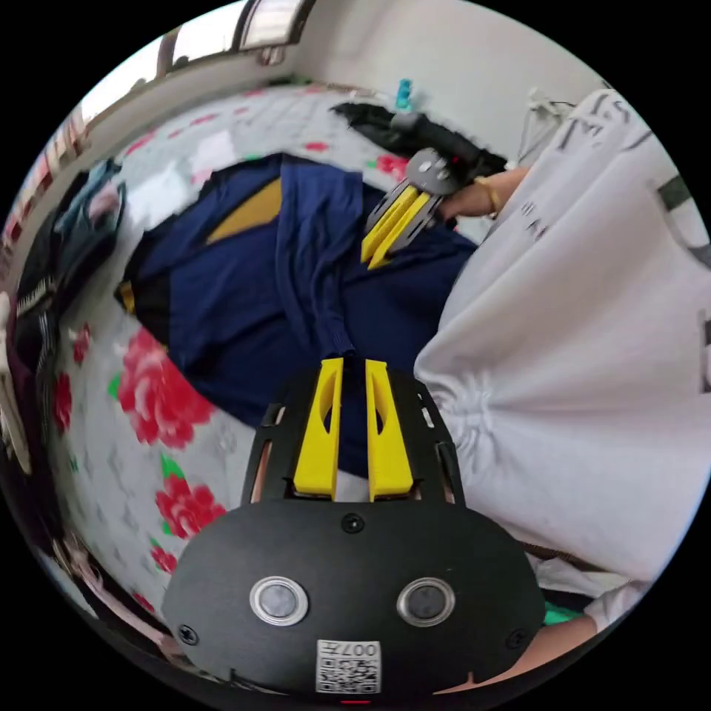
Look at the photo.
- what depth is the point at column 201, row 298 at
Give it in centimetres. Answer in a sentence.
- The camera is separated from the point at column 201, row 298 by 22.2 centimetres.
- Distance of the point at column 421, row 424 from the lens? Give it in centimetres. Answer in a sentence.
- Relative to the camera, the point at column 421, row 424 sits at a depth of 8.1 centimetres.
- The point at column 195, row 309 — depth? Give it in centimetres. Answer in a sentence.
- Relative to the camera, the point at column 195, row 309 sits at a depth of 21.7 centimetres.
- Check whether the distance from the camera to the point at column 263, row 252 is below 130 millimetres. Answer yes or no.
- no
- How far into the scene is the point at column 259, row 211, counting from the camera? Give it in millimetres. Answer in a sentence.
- The point at column 259, row 211 lies at roughly 268 millimetres from the camera.
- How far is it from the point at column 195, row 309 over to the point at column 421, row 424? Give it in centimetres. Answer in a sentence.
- The Euclidean distance from the point at column 195, row 309 to the point at column 421, row 424 measures 28.8 centimetres.
